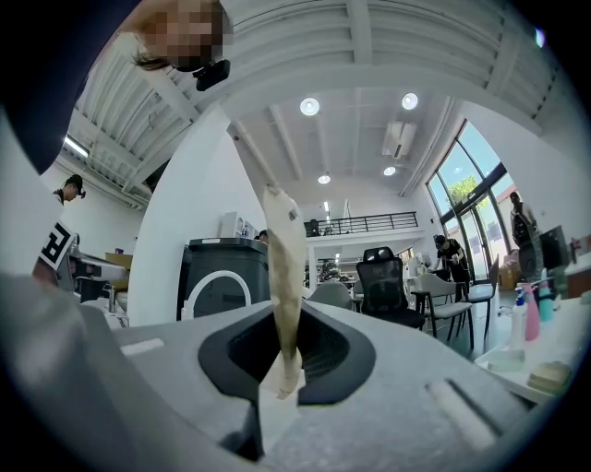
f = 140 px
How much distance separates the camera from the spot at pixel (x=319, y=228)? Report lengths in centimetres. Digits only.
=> 622.6
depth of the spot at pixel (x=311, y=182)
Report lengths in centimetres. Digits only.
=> 641.0
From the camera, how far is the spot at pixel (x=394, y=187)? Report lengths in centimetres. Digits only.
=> 545.1
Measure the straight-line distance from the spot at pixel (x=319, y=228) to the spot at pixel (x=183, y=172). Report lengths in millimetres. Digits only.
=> 5803
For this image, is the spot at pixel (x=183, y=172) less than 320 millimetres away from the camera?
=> No.
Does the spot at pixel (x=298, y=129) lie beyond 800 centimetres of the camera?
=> No.
